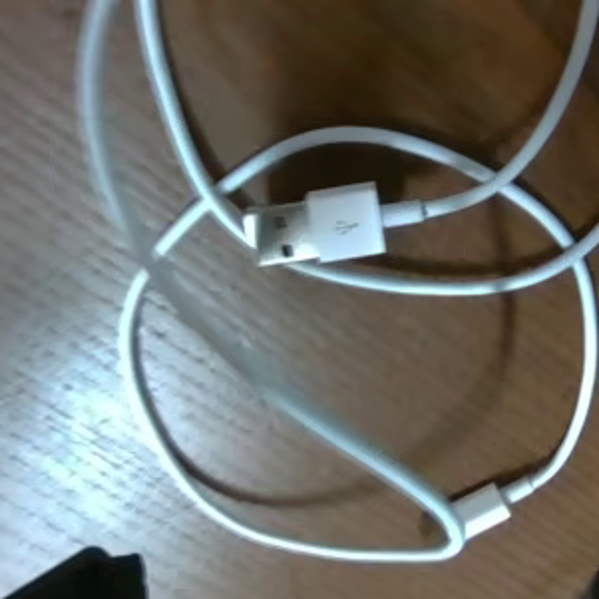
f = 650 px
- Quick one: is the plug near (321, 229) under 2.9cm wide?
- yes
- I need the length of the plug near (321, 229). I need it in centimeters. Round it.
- close to 3cm
